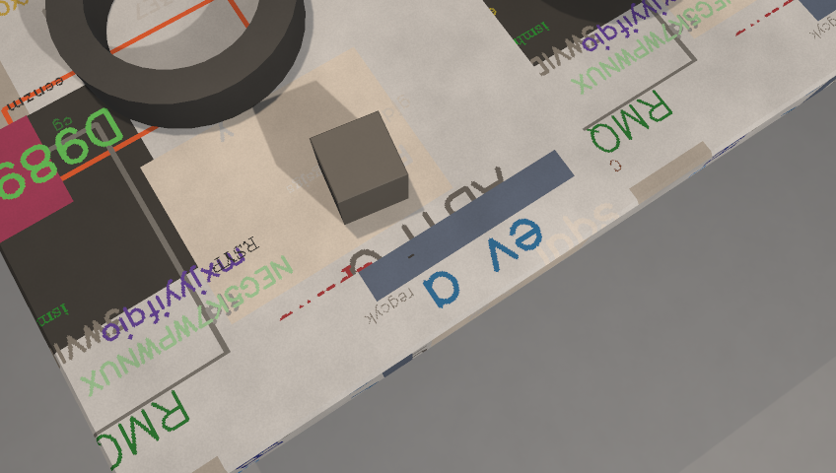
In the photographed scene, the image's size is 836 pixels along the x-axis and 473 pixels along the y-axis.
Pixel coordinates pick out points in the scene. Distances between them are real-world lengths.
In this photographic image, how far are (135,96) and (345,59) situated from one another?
0.09 m

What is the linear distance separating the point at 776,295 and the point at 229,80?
1.14 meters

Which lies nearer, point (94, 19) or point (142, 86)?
point (142, 86)

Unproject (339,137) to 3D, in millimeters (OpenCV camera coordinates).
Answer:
(-31, -39, 275)

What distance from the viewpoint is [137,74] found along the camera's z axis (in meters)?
0.29

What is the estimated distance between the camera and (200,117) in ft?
0.98

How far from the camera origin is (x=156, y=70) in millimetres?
289

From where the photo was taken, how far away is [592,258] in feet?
3.94

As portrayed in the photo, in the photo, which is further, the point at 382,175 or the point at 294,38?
the point at 294,38

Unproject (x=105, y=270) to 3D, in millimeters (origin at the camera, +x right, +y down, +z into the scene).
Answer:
(-130, 14, 290)

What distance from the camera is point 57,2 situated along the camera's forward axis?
29.7 centimetres

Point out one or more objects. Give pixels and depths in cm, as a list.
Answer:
- cube (361, 167): 27.2 cm

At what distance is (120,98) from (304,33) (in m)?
0.09

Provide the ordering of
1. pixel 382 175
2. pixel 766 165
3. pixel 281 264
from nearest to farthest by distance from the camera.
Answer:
pixel 382 175 < pixel 281 264 < pixel 766 165

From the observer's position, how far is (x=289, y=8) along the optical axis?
0.975 feet

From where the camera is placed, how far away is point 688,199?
1231 mm

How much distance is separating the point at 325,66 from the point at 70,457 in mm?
1030

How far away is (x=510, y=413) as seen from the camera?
3.702 ft
